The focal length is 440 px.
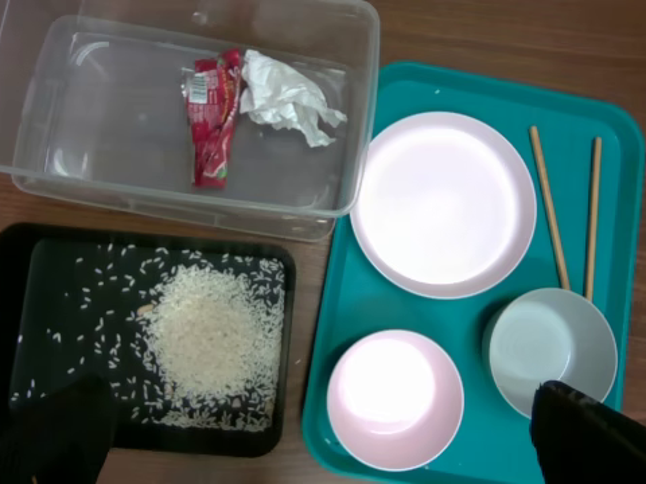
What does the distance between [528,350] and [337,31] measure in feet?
1.169

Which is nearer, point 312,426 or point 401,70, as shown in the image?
point 312,426

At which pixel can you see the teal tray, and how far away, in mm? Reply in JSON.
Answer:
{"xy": [459, 82], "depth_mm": 455}

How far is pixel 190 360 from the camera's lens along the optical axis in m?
0.418

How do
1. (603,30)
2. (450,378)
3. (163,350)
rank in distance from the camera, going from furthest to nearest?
(603,30)
(163,350)
(450,378)

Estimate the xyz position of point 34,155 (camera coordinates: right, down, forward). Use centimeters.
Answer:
(-28.4, -8.5, 42.9)

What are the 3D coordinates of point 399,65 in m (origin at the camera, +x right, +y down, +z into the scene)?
(0.078, -0.182, 0.448)

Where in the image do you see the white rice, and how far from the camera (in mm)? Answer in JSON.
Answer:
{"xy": [210, 335], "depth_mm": 420}

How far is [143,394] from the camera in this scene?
0.415m

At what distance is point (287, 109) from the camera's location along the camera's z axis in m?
0.398

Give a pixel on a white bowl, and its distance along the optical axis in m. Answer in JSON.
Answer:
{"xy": [395, 401], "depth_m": 0.411}

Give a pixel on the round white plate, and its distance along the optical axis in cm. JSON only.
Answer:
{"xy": [444, 202], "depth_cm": 44.6}

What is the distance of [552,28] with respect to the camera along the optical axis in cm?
48.4

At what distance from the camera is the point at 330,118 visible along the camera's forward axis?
1.369 ft

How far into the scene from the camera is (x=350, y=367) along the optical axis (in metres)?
0.403

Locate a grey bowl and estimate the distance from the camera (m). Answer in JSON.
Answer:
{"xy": [555, 352], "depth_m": 0.433}

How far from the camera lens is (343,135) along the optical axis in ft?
1.443

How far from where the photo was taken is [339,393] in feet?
1.319

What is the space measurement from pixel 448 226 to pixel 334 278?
129mm

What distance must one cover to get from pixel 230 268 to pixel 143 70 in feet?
0.731

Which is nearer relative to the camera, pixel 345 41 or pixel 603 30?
pixel 345 41

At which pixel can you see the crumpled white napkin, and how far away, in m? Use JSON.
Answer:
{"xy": [284, 98], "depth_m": 0.397}

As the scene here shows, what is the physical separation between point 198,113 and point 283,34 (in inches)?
4.45
